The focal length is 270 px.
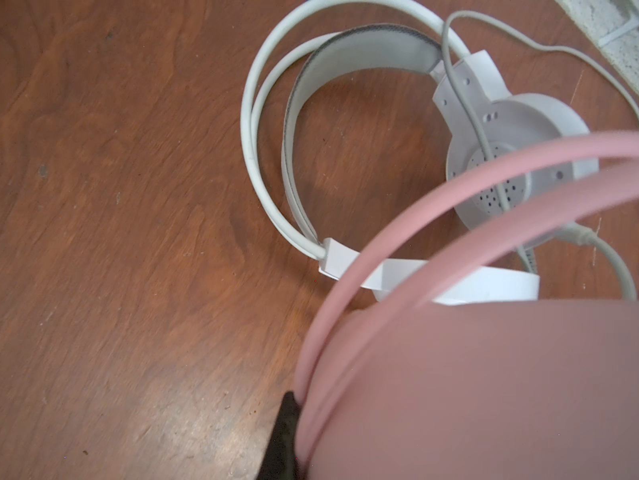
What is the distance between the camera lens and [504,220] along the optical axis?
5.1cm

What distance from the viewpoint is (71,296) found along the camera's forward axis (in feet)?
0.53

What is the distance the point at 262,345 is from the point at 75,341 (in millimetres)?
118

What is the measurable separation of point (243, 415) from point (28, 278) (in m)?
0.16

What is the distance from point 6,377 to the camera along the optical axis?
0.15 metres

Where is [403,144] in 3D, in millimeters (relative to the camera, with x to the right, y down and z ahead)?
(73, -77, 241)

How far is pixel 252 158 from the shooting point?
161 millimetres

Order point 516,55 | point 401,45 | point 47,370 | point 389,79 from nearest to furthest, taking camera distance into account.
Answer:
point 47,370 → point 401,45 → point 389,79 → point 516,55

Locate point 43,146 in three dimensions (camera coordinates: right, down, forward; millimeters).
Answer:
(-172, -55, 160)

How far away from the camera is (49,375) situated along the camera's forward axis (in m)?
0.15

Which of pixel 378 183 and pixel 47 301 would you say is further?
pixel 378 183

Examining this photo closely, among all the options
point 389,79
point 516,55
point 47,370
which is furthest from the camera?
point 516,55

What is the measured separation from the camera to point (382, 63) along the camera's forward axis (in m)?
0.21

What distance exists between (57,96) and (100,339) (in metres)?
0.15

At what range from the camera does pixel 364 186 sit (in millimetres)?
228

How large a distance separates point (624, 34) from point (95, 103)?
0.55 meters

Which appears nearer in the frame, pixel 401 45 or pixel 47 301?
pixel 47 301

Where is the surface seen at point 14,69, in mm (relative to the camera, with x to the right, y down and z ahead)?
(-187, -98, 158)

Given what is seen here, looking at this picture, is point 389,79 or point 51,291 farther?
point 389,79

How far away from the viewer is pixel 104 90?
17.2 centimetres

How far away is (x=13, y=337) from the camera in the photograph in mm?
150

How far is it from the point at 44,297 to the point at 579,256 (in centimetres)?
47.5
